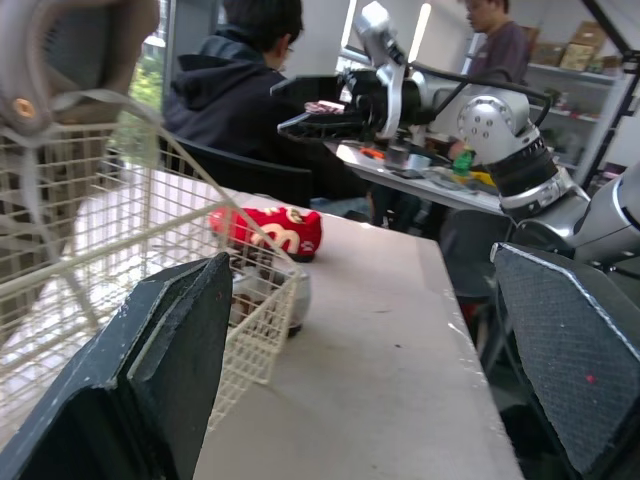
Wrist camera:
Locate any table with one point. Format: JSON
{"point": [370, 330]}
